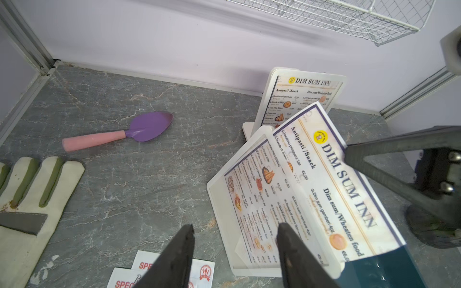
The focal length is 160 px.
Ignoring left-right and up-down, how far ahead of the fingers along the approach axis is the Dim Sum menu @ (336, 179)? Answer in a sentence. The approach-axis offset between the TCP and the Dim Sum menu @ (336, 179) is 6.2cm.
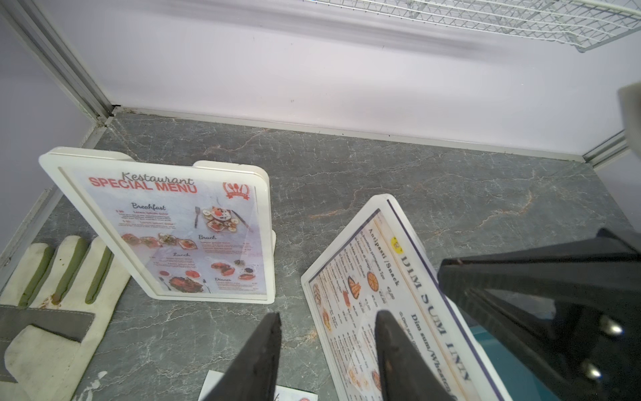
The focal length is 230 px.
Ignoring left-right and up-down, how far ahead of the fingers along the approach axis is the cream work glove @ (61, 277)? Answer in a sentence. The approach-axis offset between the TCP and the cream work glove @ (61, 277) is 16.3cm.
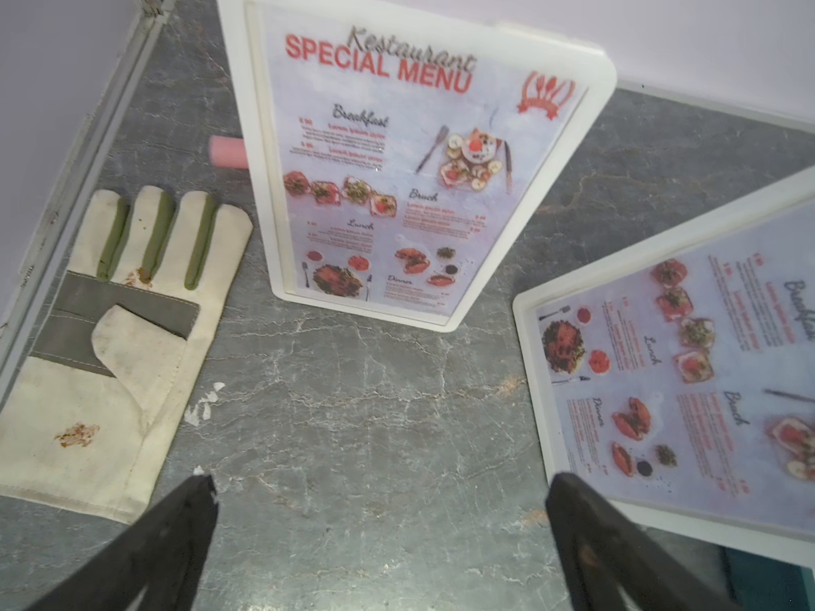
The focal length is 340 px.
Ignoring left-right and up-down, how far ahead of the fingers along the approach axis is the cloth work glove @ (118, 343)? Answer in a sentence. The approach-axis offset between the TCP and the cloth work glove @ (118, 343) is 17.9cm.
